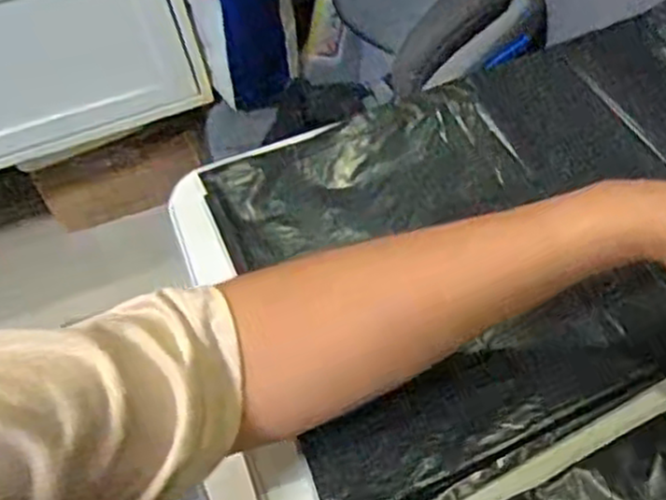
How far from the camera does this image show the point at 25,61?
1246 millimetres

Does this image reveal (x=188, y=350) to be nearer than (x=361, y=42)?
Yes

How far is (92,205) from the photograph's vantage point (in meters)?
1.628

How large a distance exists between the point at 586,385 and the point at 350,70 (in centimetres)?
105.3

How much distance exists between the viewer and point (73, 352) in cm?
33.2

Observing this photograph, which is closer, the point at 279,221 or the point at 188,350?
the point at 188,350

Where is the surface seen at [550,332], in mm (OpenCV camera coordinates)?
(138, 52, 447)

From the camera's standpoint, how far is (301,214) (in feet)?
1.829

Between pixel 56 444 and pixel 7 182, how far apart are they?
1414 millimetres

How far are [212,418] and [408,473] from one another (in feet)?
0.396

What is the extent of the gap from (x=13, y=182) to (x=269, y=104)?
1.814ft

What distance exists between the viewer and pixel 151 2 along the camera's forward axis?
1233 mm

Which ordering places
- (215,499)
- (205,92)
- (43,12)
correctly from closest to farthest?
(215,499), (43,12), (205,92)

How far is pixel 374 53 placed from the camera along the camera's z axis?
1362 millimetres

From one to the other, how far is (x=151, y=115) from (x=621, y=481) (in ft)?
3.833

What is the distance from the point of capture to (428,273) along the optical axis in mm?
392

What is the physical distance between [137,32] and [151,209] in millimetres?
478

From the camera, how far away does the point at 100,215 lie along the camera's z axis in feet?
5.381

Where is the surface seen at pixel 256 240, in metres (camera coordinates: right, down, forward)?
(-0.055, -0.007, 0.558)

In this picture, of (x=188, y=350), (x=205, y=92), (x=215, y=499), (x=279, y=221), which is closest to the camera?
(x=188, y=350)

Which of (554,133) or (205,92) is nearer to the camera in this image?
(554,133)

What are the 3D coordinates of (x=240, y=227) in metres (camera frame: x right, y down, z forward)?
(-0.067, -0.017, 0.558)

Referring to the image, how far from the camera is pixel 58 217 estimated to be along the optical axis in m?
1.632
